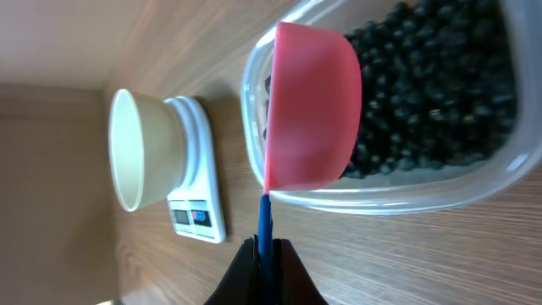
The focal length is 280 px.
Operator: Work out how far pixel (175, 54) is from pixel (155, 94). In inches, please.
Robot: ~5.1 inches
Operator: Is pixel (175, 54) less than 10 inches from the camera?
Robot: No
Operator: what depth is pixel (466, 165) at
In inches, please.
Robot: ~5.3 inches
